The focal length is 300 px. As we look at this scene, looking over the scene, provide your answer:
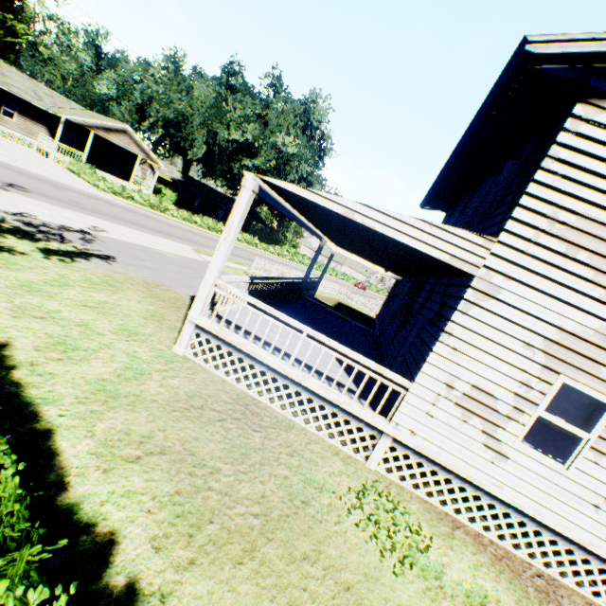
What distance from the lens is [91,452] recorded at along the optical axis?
3.92 m

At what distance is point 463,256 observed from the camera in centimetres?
569

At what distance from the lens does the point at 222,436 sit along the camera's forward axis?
527cm

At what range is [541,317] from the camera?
5480mm

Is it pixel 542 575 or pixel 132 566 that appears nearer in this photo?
pixel 132 566

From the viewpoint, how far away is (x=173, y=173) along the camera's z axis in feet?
170

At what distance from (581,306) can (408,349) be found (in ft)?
11.6

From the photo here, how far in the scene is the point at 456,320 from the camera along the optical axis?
580cm

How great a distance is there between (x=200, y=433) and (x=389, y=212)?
5.30 meters

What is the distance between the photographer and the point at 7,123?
29.6 meters

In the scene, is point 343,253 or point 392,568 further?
point 343,253

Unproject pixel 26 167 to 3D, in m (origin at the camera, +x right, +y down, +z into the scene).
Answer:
(-19.02, -9.36, 20.88)

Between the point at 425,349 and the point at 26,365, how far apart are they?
7120 millimetres

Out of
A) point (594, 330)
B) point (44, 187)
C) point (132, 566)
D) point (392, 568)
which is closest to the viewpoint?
point (132, 566)

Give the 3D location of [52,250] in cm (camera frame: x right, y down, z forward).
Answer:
(-787, -165, 952)

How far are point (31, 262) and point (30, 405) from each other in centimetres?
585

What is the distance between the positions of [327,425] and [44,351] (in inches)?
228

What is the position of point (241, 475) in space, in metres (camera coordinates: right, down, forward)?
(-0.94, 2.66, 4.67)

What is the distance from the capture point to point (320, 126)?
45.1 metres

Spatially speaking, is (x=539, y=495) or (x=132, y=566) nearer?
(x=132, y=566)

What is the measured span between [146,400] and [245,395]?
2159 millimetres

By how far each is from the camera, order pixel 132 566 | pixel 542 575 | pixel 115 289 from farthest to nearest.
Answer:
pixel 115 289
pixel 542 575
pixel 132 566

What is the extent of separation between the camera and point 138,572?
2.99 m
